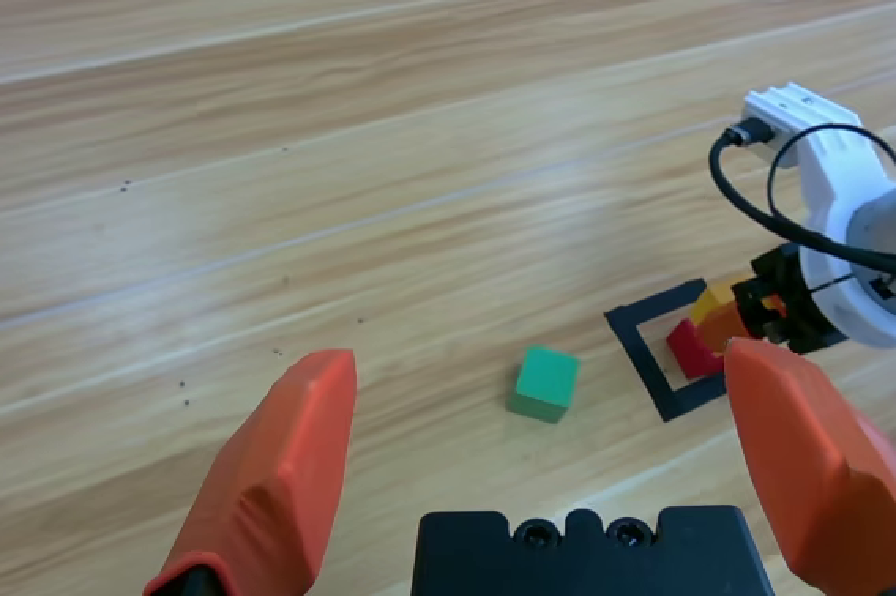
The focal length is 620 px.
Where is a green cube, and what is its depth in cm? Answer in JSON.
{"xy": [546, 383], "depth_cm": 44.6}
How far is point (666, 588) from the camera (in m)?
0.072
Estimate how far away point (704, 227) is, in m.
0.576
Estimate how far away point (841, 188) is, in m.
0.331
